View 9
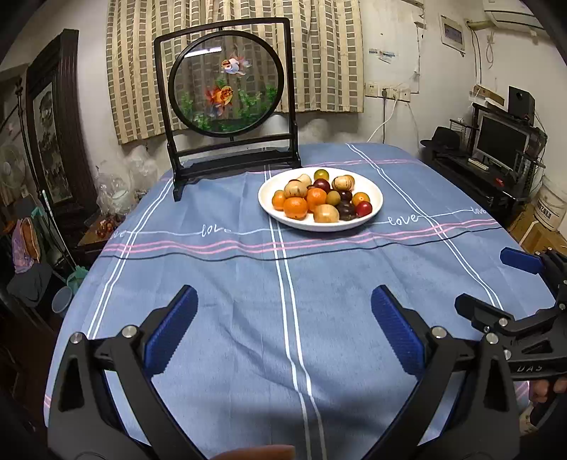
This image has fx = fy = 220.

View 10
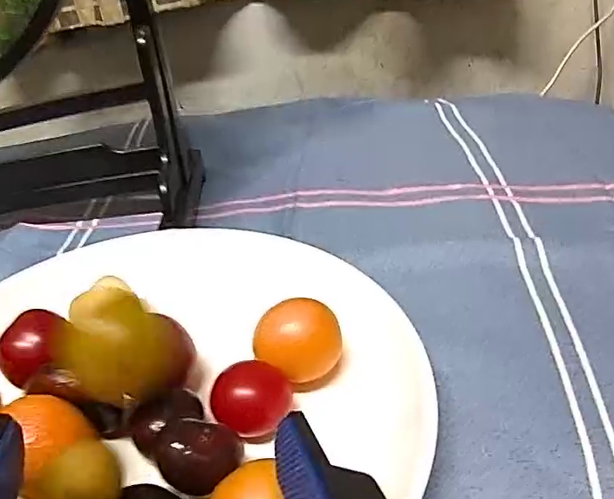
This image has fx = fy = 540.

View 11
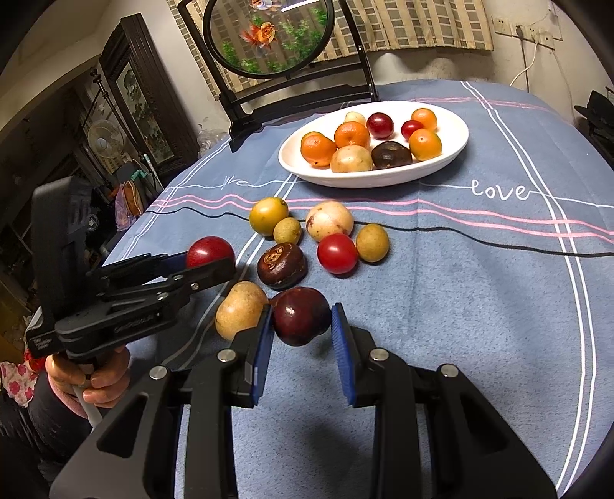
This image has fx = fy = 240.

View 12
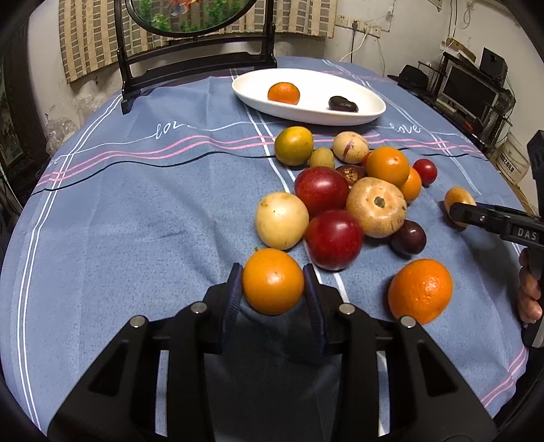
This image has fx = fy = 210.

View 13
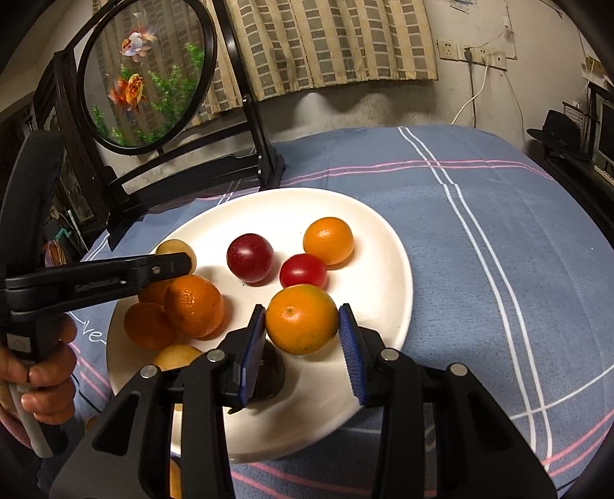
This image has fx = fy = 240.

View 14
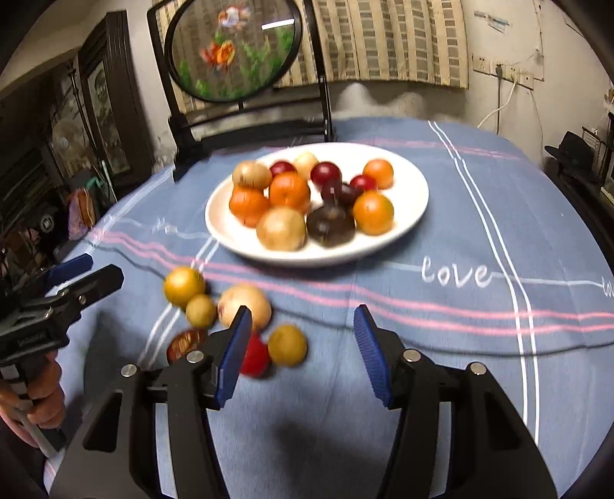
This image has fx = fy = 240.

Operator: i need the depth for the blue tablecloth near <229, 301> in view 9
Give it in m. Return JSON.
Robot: {"estimate_m": 0.266}
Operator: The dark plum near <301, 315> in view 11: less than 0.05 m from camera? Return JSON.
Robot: {"estimate": false}
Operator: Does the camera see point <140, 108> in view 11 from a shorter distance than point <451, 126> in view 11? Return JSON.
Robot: {"estimate": false}
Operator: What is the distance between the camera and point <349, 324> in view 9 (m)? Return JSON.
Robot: {"estimate_m": 0.234}
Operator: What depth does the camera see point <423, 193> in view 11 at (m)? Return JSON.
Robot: {"estimate_m": 0.202}
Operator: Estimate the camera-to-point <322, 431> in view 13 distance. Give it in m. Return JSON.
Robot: {"estimate_m": 0.078}
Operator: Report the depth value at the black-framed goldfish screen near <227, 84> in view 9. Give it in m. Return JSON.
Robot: {"estimate_m": 0.459}
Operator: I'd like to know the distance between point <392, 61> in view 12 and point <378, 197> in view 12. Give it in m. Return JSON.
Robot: {"estimate_m": 1.513}
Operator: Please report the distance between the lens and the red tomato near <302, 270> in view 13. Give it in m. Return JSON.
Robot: {"estimate_m": 0.157}
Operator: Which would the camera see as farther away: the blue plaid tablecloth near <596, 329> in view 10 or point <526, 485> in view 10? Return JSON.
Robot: {"estimate": "blue plaid tablecloth near <596, 329> in view 10"}
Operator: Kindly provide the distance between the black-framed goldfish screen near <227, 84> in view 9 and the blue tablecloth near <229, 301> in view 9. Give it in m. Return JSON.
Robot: {"estimate_m": 0.500}
